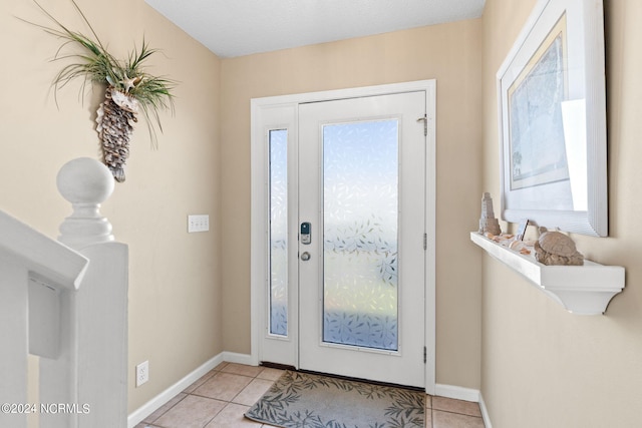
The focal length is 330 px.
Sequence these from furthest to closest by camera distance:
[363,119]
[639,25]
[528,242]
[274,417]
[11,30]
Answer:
[363,119], [274,417], [11,30], [528,242], [639,25]

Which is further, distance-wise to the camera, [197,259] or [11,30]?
[197,259]

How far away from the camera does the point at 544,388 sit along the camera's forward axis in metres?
1.05

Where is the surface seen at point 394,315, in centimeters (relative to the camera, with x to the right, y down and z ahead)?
(51, 71, 229)

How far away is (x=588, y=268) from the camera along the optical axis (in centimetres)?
66

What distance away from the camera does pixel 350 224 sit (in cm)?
237

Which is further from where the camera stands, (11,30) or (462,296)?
(462,296)

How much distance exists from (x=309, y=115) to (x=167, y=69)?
0.99 metres

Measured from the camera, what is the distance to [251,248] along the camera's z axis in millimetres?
2586

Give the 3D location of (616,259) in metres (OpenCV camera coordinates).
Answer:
(0.61, 0.09, 0.67)

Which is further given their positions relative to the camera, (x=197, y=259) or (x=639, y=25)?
(x=197, y=259)

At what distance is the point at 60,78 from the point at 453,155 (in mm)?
2199

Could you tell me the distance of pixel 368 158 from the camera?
2.32m

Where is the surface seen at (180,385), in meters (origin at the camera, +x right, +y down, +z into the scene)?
(-0.95, 1.16, 2.21)

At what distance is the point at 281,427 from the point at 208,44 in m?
2.63

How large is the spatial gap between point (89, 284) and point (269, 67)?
2.41 m

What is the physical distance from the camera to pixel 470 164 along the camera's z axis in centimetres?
214

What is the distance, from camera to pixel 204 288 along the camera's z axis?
2490 millimetres

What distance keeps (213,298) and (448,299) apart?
1.75 meters

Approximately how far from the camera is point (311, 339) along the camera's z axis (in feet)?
7.99

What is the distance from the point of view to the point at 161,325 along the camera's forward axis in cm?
209

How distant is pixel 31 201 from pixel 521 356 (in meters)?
2.12

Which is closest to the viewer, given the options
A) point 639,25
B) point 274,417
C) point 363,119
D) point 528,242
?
point 639,25
